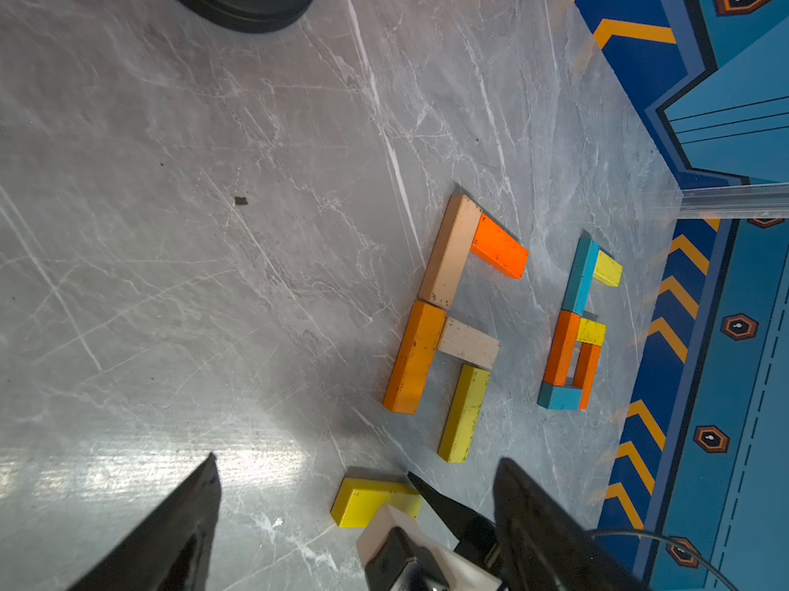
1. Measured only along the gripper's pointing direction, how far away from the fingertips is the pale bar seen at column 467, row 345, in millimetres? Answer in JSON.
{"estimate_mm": 190}
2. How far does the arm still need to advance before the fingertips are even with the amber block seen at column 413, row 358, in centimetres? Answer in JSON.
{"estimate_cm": 15.5}
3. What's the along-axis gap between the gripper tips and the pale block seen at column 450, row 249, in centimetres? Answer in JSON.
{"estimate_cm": 19.8}
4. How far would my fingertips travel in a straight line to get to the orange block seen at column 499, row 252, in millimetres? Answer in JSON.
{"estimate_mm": 270}
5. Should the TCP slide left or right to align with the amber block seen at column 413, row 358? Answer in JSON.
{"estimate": "right"}
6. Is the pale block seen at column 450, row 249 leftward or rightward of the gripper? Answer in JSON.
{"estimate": "right"}
